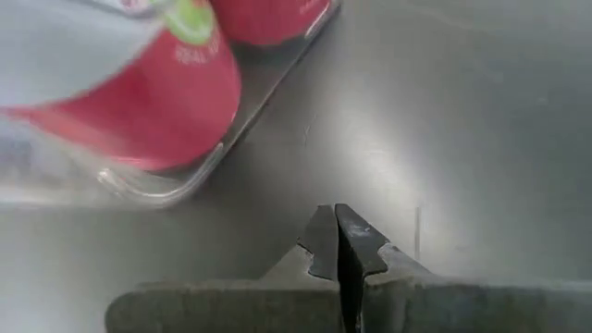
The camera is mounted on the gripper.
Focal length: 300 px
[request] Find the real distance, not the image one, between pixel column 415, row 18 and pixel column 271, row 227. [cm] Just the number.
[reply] 11.7
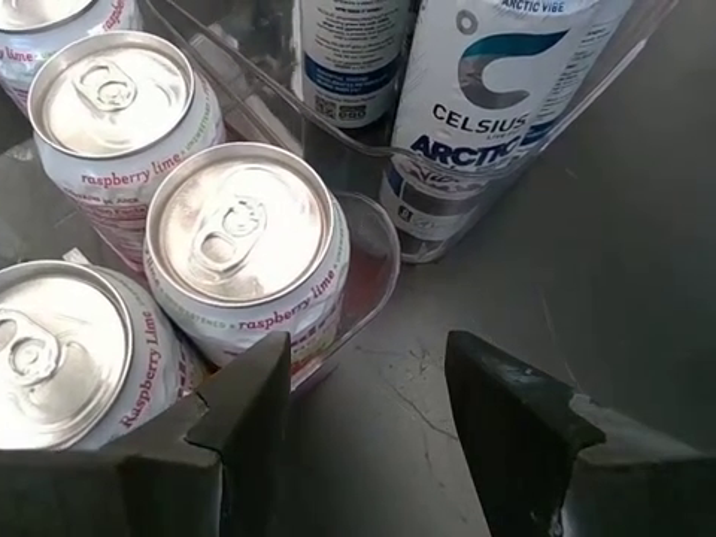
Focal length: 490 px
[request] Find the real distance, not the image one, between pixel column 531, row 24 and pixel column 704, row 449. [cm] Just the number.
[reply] 23.2
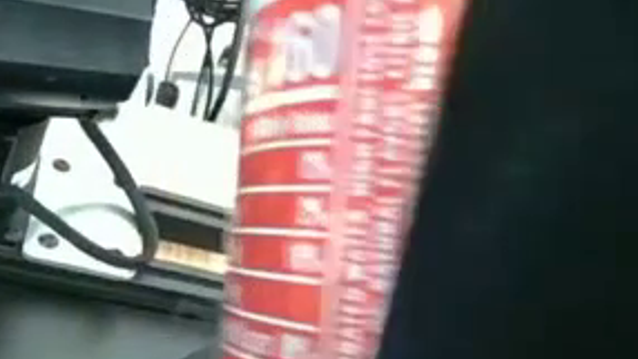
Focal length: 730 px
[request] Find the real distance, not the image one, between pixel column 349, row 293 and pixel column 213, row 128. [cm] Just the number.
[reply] 43.3
